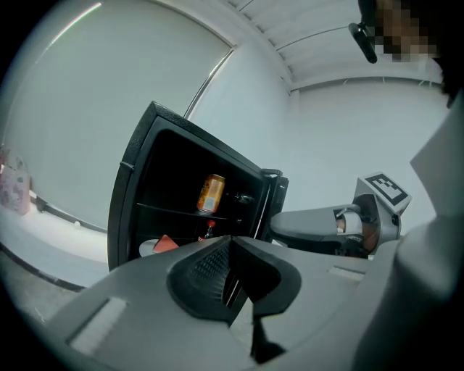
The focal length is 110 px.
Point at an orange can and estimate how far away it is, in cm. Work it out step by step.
Position in the image: (214, 183)
Edges: (202, 191), (220, 197)
Span in pixels = √((220 − 202)² + (197 − 191)²) = 19 px
Actual span ≈ 5.6 cm
Distance = focal length × actual span ÷ span in pixels = 110 × 5.6 ÷ 19 = 32.4 cm
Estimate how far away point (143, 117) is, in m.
0.122
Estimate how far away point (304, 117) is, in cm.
109.3
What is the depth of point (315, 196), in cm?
84.8
